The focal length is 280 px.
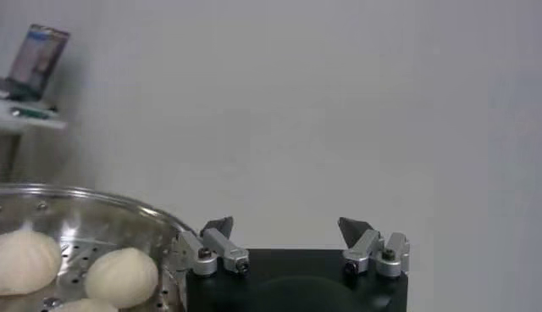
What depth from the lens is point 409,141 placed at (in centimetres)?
38.5

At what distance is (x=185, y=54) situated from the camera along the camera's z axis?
696 mm

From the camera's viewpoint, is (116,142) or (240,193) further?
(116,142)

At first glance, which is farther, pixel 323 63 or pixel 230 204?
pixel 230 204

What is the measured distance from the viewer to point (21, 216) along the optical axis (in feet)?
1.14

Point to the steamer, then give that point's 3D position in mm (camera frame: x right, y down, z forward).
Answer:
[110,216], at (-234, 85, 394)

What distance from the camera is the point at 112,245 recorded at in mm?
390

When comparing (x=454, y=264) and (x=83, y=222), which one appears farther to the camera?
(x=83, y=222)

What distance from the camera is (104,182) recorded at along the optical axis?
32.79 inches

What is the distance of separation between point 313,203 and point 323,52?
25.6cm

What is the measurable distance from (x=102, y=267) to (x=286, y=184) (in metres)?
0.29

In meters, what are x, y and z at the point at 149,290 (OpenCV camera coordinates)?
(-0.143, 0.152, 0.315)

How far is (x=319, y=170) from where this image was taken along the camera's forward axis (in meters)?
0.46

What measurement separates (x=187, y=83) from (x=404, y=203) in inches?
21.65

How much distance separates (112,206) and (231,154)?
241 millimetres

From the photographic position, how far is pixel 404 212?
1.243 feet

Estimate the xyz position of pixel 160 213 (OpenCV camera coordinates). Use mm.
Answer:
(-162, 80, 393)

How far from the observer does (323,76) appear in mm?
470
